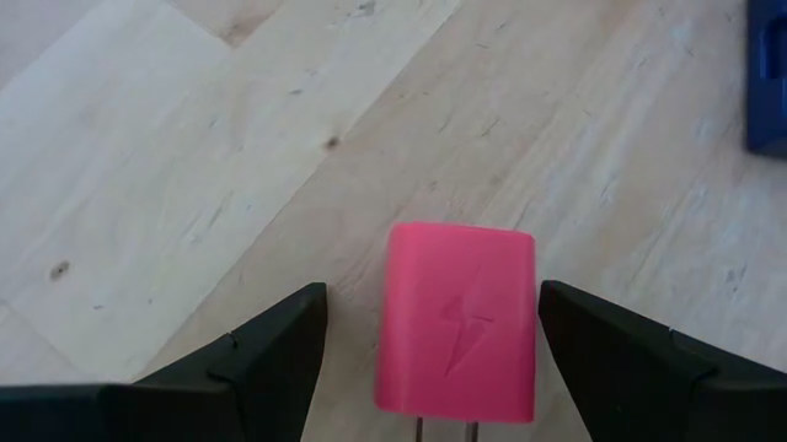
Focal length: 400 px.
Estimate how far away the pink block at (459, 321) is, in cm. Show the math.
True size ≈ 3.8 cm
Endpoints: (453, 419), (466, 226)
Size in the image = √((466 - 453)² + (419 - 226)²) = 193 px
Depth = focal length · true size / size in the image = 400 · 3.8 / 193 = 7.9 cm
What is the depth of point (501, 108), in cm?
12.2
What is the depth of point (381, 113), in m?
0.120
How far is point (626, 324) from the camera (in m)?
0.076
